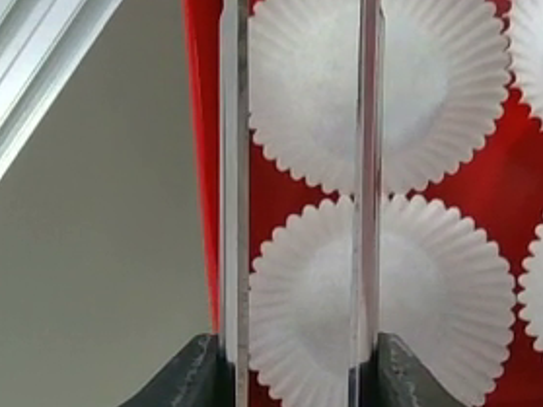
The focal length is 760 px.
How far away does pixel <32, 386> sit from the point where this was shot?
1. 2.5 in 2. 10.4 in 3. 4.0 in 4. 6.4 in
2
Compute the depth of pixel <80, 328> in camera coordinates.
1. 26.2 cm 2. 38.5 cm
1
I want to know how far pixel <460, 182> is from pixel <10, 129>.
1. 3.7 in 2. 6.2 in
2
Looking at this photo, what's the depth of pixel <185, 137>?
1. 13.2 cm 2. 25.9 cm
2
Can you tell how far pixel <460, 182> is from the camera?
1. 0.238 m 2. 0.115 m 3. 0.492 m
1
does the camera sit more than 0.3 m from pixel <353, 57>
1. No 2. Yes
1
